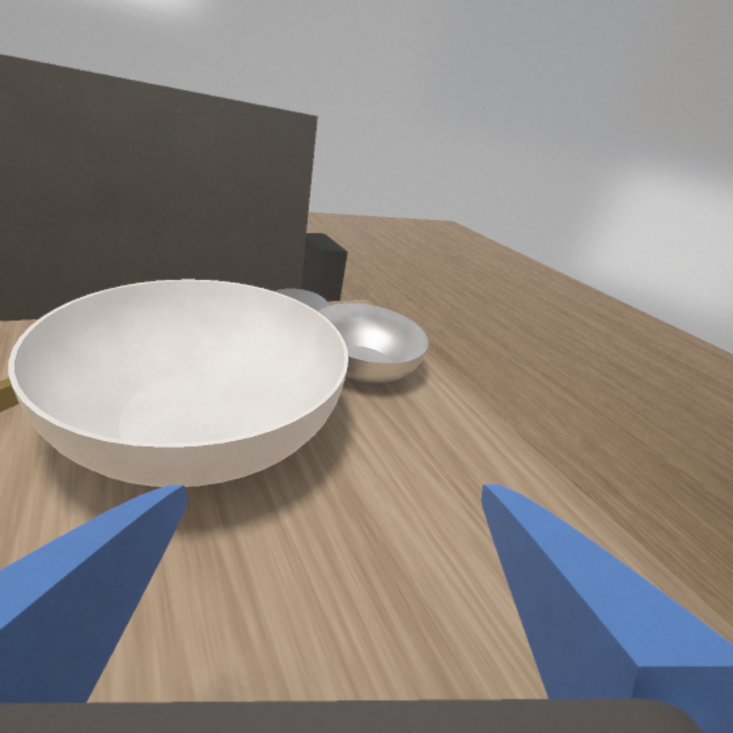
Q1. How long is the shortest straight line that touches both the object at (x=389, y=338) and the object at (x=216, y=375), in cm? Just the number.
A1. 1.0

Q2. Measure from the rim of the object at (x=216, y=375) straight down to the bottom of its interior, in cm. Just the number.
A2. 7.7

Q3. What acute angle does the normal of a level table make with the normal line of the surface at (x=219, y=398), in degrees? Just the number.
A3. 0

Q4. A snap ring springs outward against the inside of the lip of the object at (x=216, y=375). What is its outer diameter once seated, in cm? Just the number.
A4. 22.8

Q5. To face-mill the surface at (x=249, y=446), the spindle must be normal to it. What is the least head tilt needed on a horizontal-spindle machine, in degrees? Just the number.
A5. 2

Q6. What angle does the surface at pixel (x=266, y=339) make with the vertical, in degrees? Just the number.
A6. 37

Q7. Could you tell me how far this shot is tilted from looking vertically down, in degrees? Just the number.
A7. 57

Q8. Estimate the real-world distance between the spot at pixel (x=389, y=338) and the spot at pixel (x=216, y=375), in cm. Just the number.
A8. 21.8

